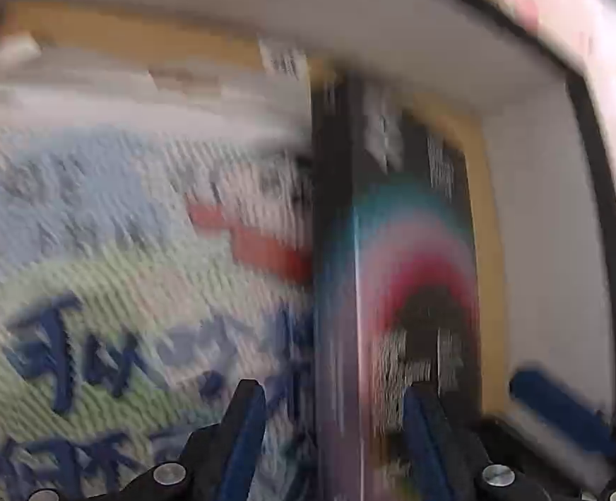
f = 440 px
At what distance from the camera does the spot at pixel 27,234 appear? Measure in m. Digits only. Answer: 0.118
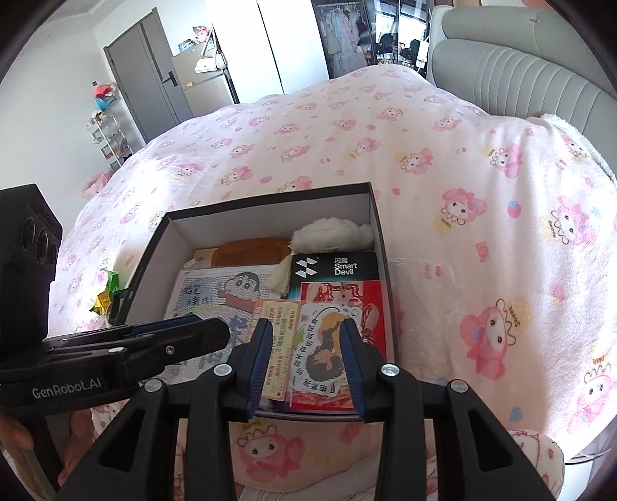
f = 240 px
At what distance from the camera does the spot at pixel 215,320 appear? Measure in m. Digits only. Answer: 0.119
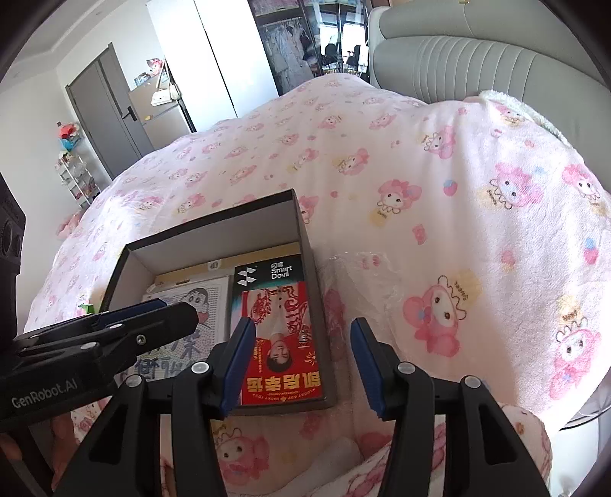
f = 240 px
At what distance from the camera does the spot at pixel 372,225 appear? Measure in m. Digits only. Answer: 0.333
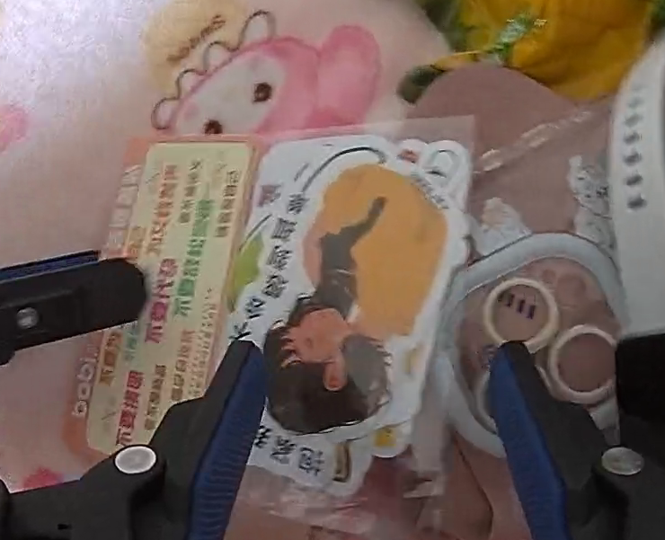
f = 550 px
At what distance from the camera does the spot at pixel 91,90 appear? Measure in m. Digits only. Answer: 0.183
